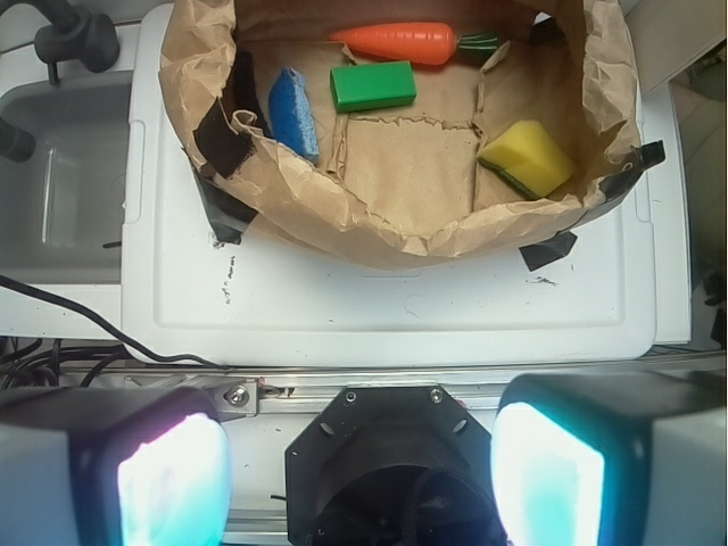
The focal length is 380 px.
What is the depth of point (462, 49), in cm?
27.2
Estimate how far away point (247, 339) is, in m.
0.277
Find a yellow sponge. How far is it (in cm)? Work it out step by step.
Location: (526, 157)
Opposite edges: (502, 134), (550, 193)
Apparent span = sqrt((550 - 502)**2 + (193 - 134)**2) = 76 px
Actual span ~ 5.4 cm
Depth = focal length * actual span / apparent span = 380 * 5.4 / 76 = 27.0 cm
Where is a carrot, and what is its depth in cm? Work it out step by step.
Location: (399, 42)
Opposite edges: (345, 43), (497, 43)
Apparent span = 497 - 345 = 152 px
Actual span ~ 11.3 cm
Depth = focal length * actual span / apparent span = 380 * 11.3 / 152 = 28.2 cm
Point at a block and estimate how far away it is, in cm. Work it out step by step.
Location: (372, 85)
Opposite edges: (333, 91), (414, 81)
Apparent span = sqrt((414 - 333)**2 + (91 - 81)**2) = 82 px
Actual span ~ 6.2 cm
Depth = focal length * actual span / apparent span = 380 * 6.2 / 82 = 28.7 cm
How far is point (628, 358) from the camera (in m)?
0.275
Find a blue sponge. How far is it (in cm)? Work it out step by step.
Location: (295, 112)
Opposite edges: (270, 120), (310, 112)
Apparent span = sqrt((310 - 270)**2 + (120 - 112)**2) = 41 px
Actual span ~ 3.0 cm
Depth = focal length * actual span / apparent span = 380 * 3.0 / 41 = 27.8 cm
